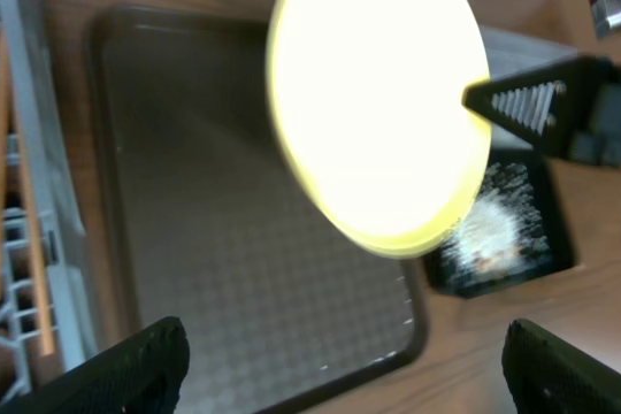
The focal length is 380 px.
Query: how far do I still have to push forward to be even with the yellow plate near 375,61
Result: 174 millimeters from the fingertips.
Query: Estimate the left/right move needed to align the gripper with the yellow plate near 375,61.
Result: My estimate is 21 millimeters right.
